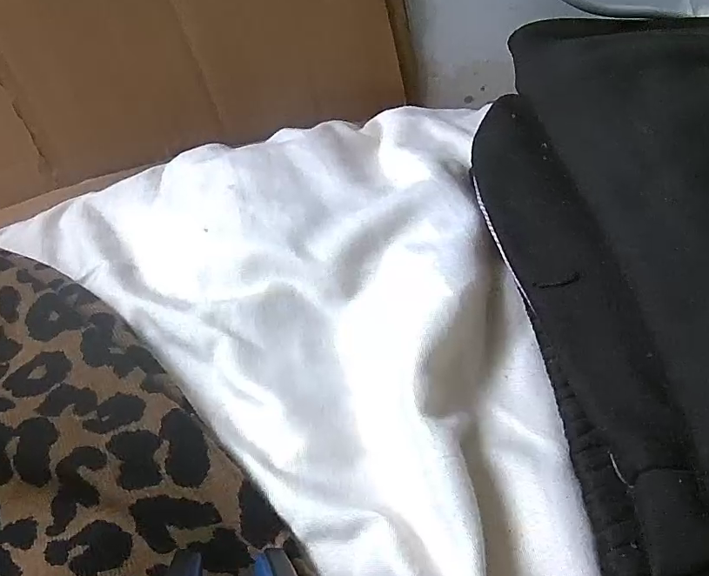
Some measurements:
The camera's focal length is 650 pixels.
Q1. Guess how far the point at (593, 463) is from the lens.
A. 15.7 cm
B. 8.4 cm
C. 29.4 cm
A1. A. 15.7 cm

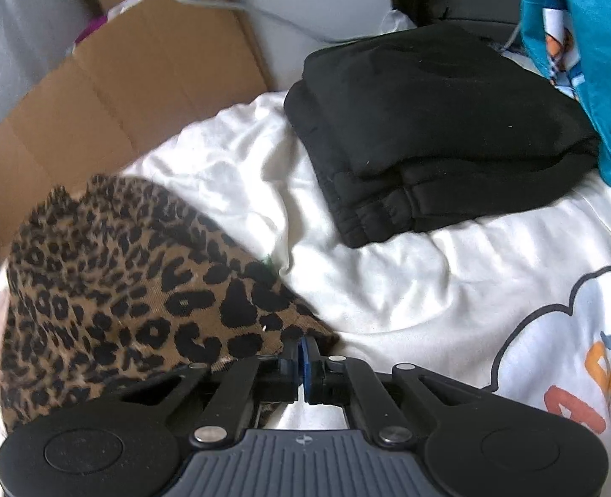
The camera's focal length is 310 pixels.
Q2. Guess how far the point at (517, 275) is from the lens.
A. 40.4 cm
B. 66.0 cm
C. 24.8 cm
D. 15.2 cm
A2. D. 15.2 cm

